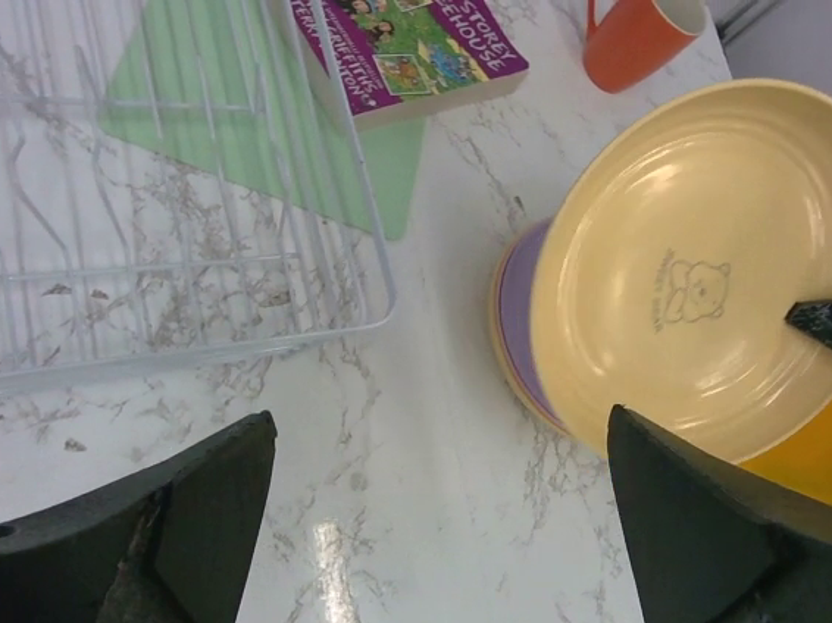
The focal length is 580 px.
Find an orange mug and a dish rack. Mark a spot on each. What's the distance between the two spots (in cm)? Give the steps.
Orange mug: at (635, 37), depth ≈ 54.7 cm
Dish rack: at (158, 316), depth ≈ 35.2 cm
Difference in the image plane ≈ 45.6 cm
Depth difference = 54.7 - 35.2 = 19.5 cm
Straight-line distance = sqrt(difference in the image plane^2 + depth difference^2) = sqrt(45.6^2 + 19.5^2) = 49.6 cm
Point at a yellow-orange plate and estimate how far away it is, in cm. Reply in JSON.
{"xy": [716, 279], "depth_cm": 30.4}
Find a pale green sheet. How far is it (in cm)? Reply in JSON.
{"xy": [260, 118], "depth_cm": 42.0}
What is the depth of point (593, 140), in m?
0.586
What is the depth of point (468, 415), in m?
0.434
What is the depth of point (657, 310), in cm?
30.0
